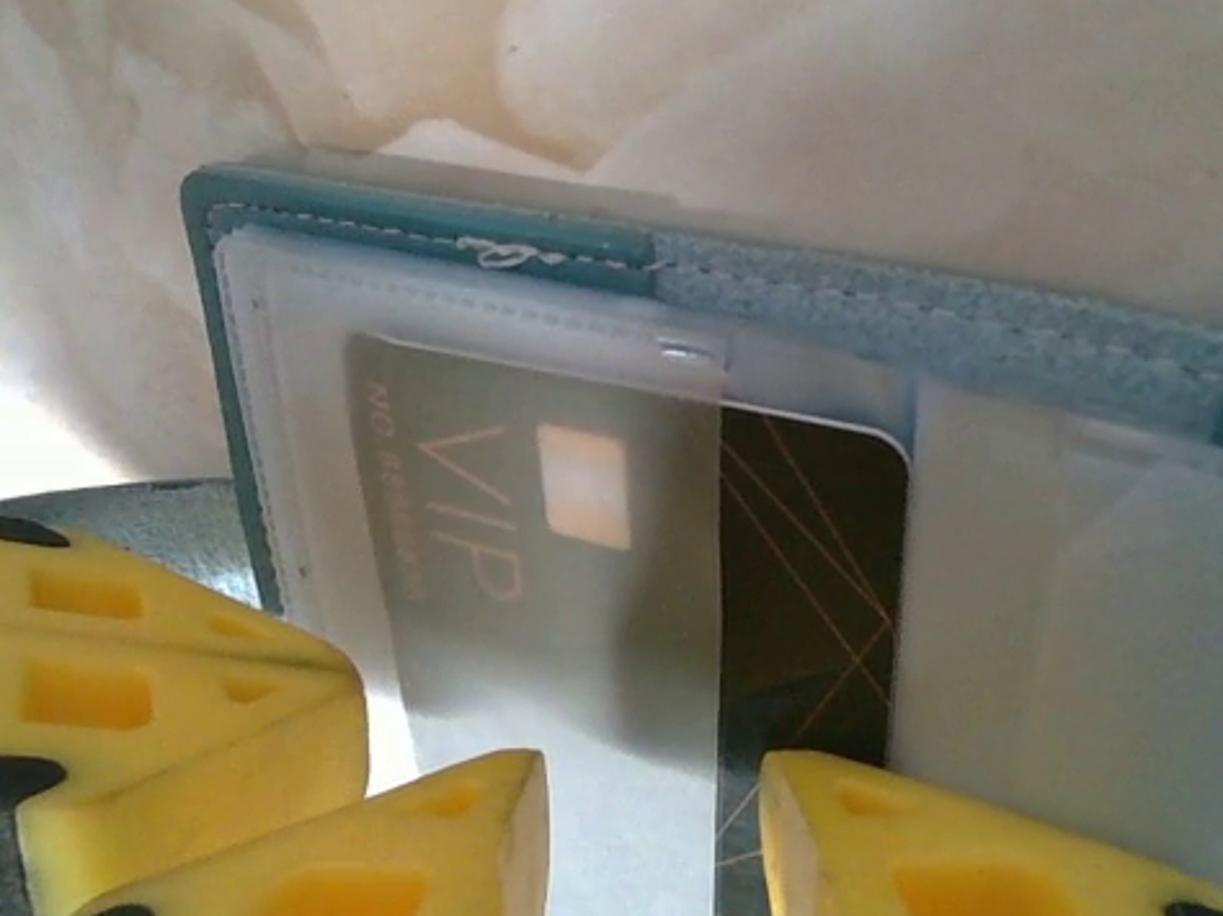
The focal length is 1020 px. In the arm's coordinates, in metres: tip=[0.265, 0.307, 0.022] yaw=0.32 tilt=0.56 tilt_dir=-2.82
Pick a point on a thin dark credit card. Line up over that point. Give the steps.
Thin dark credit card: at (641, 584)
Going straight down, the gripper lands at: (690, 762)
Gap right in the image ≈ -0.005 m
Gap up in the image ≈ 0.019 m
Image right, in the arm's axes = (cos(yaw), sin(yaw)) = (cos(0.32), sin(0.32)) = (0.949, 0.315)
Image up, in the arm's axes = (-sin(yaw), cos(yaw)) = (-0.315, 0.949)
Move = gap right × image right + gap up × image up = -0.005 × (0.949, 0.315) + 0.019 × (-0.315, 0.949) = (-0.011, 0.016) m
Goal = tip + move = (0.265, 0.307) + (-0.011, 0.016) = (0.254, 0.323) m
Length of the move = √((-0.011)² + 0.016²) = 0.019 m
Lined up already (within 0.02 m)? 0.019 < 0.02, so yes
